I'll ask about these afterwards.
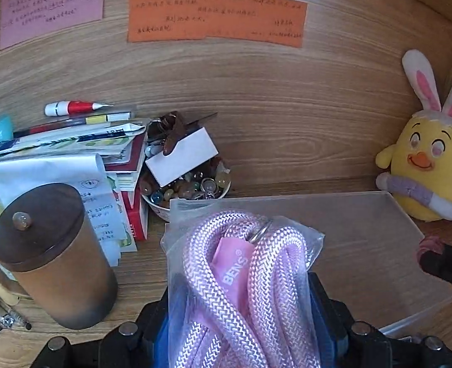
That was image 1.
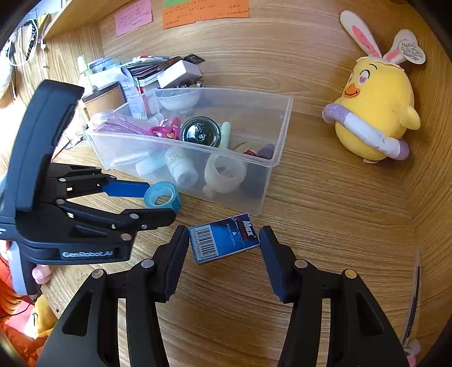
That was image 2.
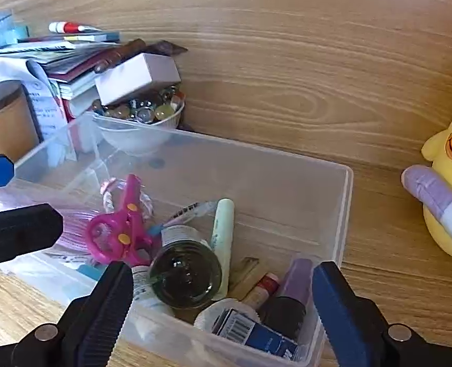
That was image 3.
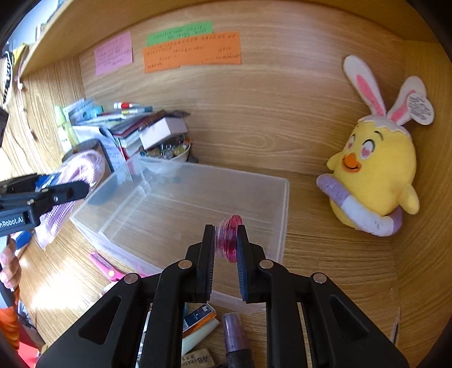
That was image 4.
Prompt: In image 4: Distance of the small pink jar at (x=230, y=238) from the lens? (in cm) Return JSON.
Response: {"answer_cm": 11.2}

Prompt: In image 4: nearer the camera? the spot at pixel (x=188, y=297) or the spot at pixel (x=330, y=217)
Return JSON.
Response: {"answer": "spot at pixel (x=188, y=297)"}

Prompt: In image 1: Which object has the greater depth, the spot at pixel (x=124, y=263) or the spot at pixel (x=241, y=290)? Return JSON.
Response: {"answer": "spot at pixel (x=124, y=263)"}

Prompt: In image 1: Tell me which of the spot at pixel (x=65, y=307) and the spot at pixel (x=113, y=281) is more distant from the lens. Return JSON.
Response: {"answer": "spot at pixel (x=113, y=281)"}

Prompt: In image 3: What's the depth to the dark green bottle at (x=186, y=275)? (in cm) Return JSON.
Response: {"answer_cm": 17.4}

